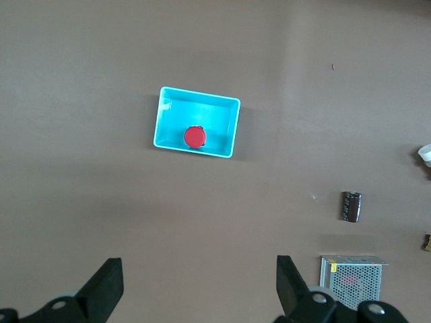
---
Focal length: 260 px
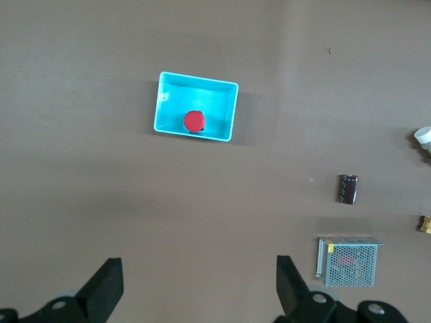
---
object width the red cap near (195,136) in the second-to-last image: 38 mm
